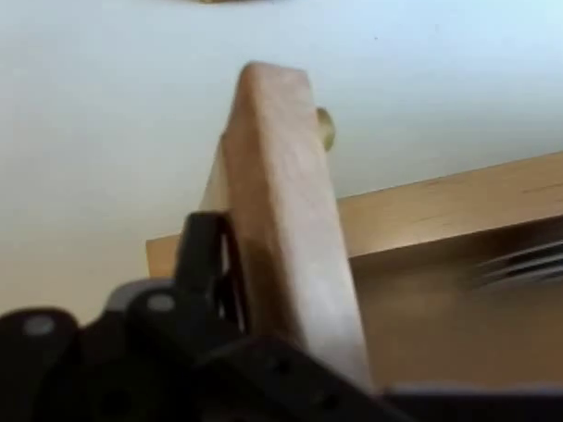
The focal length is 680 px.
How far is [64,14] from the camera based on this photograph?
0.872m

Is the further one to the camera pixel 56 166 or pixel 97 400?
pixel 56 166

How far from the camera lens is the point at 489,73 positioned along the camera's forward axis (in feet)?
2.516

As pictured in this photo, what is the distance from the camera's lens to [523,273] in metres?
0.527

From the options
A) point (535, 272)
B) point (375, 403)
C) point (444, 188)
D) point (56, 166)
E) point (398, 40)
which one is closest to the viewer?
point (375, 403)

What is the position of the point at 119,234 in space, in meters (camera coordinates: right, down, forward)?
(-0.195, 0.028, 0.820)

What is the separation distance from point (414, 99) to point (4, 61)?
1.733 ft

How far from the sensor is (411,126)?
77.4cm

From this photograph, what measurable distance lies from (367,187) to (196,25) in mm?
296

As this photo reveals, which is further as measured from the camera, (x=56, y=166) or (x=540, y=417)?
(x=56, y=166)

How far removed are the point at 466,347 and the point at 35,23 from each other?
26.06 inches

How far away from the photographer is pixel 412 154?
77.0 centimetres

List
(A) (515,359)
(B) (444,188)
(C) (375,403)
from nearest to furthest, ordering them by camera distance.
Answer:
(C) (375,403)
(B) (444,188)
(A) (515,359)

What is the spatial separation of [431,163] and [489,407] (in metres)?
0.690

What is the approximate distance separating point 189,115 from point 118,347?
730mm

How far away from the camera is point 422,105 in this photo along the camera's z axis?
2.542ft

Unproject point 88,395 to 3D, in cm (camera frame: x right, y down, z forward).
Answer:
(-3.2, 3.0, 11.3)

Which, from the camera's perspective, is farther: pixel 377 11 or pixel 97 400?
pixel 377 11

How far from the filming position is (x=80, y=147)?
84.4cm

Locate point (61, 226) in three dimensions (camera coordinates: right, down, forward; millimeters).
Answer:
(-269, 18, 834)

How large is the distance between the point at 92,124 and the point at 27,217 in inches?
5.53

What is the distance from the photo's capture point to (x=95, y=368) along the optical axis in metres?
0.111

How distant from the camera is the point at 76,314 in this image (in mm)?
815
